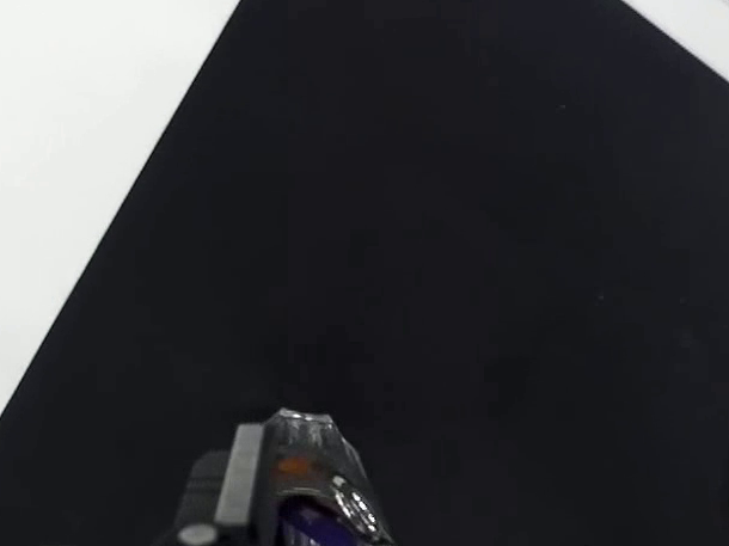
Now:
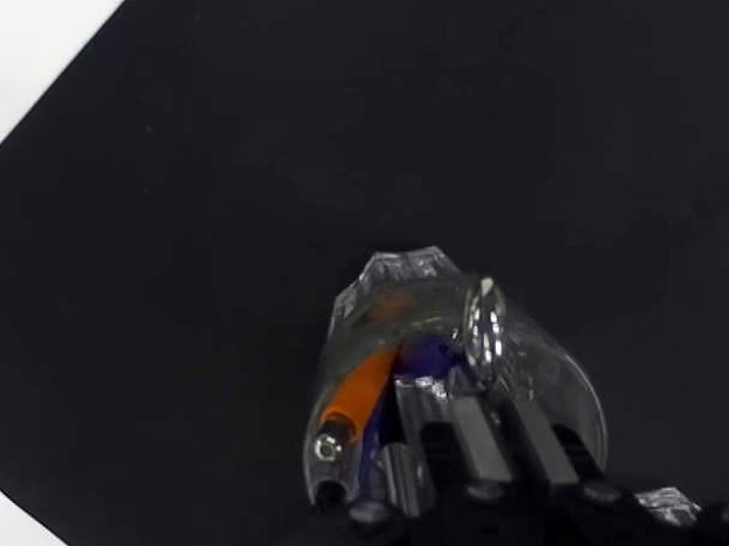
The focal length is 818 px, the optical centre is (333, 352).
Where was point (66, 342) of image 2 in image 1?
out of view
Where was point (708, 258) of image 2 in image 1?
[550, 376]
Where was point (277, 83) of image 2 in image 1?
[190, 327]
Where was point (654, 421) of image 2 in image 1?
[552, 506]
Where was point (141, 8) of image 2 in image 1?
[80, 300]
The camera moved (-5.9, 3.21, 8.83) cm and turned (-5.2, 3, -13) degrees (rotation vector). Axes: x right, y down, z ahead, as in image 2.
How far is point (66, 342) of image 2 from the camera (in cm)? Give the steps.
Same point in image 1: out of view, so can't triangulate
Depth ≈ 33.4 cm
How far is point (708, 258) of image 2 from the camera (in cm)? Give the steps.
Same point in image 1: (550, 376)
Lens distortion: small
Corrected for the turn = (550, 376) rotated by (5.2, -3, 13) degrees = (502, 345)
Parallax in x = 502 - 708 = -206 px
Pixels from centre = 502 - 333 = 169 px
Depth = (focal length * move right - pixels from centre * move ahead) / parallax = (818 * (-5.9) - 169 * 8.83) / (-206) = (-4826.2 - 1492.27) / (-206) = -6318.47 / (-206) = 30.7 cm
